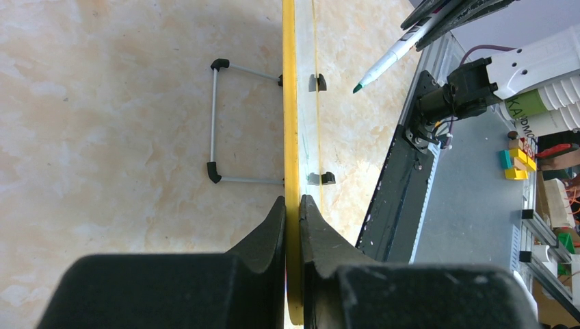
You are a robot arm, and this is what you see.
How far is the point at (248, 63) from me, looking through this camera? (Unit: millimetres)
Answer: 407
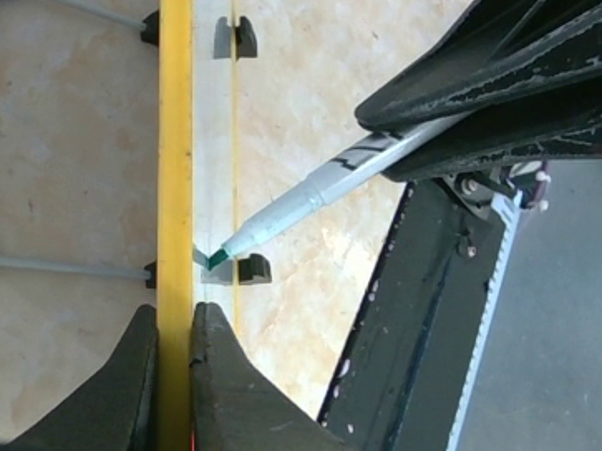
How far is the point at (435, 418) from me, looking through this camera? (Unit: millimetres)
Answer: 549
